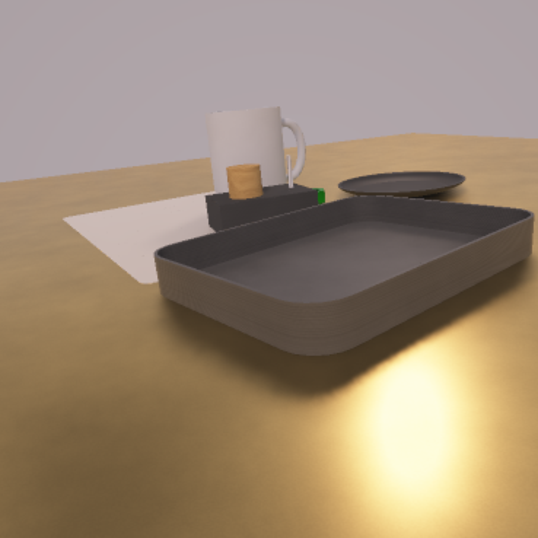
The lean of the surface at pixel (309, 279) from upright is 90 degrees.
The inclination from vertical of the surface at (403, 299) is 0 degrees.
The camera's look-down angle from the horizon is 18 degrees.
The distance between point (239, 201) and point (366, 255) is 14.4 cm.
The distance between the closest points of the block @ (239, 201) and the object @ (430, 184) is 7.2 cm.
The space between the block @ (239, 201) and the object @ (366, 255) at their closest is 3.4 cm.
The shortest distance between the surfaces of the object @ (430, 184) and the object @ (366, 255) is 9.3 cm.
